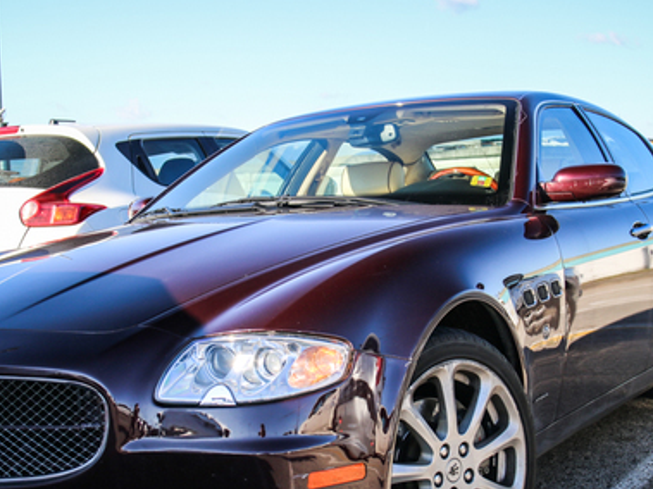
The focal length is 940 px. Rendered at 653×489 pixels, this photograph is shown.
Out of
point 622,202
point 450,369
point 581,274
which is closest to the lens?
point 450,369

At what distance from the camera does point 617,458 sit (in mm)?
3962

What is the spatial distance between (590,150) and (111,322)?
253 cm

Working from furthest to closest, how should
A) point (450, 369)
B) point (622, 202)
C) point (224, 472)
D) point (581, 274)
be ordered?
point (622, 202) → point (581, 274) → point (450, 369) → point (224, 472)

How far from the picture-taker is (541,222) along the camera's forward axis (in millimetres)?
3223

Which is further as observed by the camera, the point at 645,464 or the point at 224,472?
the point at 645,464

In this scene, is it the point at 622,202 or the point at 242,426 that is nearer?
the point at 242,426

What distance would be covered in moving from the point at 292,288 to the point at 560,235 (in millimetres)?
1285

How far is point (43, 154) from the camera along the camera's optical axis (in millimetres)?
5615

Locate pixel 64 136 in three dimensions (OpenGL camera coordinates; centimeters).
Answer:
(-160, 66, -573)

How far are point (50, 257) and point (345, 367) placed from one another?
1.33 m

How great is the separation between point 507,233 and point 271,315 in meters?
1.07

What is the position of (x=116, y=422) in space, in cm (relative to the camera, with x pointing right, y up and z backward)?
(-48, -41, -212)

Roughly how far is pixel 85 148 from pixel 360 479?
400 centimetres

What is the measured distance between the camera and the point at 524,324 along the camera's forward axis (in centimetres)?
290

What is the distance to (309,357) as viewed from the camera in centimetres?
218

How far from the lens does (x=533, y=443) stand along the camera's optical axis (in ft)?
9.24

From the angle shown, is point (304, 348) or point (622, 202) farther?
point (622, 202)

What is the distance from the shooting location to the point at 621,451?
4074 mm

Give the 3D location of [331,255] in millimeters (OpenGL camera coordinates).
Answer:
(14, -31, -2584)

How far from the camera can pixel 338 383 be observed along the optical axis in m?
2.17

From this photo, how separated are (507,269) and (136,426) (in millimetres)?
1291

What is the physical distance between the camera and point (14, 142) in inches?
227
